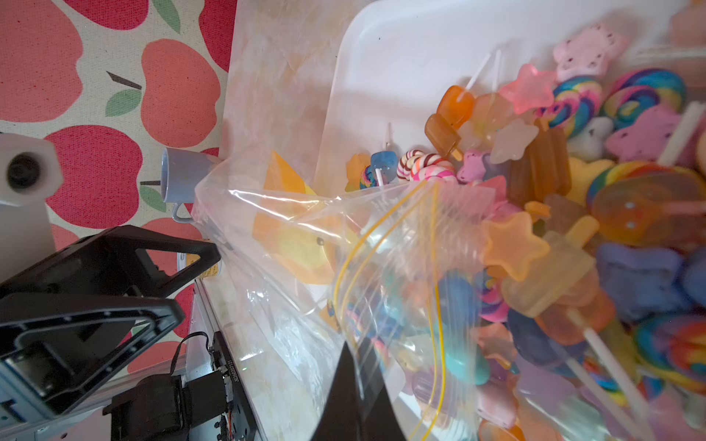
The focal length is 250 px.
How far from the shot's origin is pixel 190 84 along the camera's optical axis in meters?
0.494

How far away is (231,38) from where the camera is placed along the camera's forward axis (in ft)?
1.681

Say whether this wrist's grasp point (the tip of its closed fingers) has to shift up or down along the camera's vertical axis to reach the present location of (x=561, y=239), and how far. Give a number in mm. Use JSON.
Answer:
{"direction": "up", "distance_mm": 43}

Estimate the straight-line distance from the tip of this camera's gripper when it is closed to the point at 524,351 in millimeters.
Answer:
65

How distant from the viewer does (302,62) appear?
29.2 cm

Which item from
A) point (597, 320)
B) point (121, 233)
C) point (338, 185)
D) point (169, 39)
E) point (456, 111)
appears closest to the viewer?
point (597, 320)

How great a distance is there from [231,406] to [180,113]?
51.6 centimetres

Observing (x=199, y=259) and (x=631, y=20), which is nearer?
(x=631, y=20)

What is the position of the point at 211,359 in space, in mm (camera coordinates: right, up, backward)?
(-276, -264, -478)

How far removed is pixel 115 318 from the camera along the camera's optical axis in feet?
0.475

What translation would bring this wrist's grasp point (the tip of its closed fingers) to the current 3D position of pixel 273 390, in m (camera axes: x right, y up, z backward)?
(-0.108, -0.168, -0.232)

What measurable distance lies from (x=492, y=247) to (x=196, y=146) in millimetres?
615

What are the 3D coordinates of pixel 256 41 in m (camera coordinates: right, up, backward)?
(-0.155, 0.253, -0.390)

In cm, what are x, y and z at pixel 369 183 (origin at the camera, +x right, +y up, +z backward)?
(1.2, 2.2, -19.7)

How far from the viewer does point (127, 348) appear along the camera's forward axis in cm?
15.2

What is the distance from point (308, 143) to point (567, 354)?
10.22 inches

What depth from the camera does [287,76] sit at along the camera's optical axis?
31.6 cm

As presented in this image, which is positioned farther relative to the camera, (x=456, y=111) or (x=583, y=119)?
(x=456, y=111)

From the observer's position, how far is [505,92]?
0.402 feet

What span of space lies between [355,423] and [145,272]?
18.8 cm

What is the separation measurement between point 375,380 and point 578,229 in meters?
0.077

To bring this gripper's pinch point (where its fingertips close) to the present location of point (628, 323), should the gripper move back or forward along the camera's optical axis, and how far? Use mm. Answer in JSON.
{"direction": "back", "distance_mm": 18}

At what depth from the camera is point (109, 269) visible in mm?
167

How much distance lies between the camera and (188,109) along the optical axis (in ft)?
1.664

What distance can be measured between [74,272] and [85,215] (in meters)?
0.468

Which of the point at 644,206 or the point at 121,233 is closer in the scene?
the point at 644,206

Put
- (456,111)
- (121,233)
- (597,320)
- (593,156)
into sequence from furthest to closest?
(121,233)
(456,111)
(593,156)
(597,320)
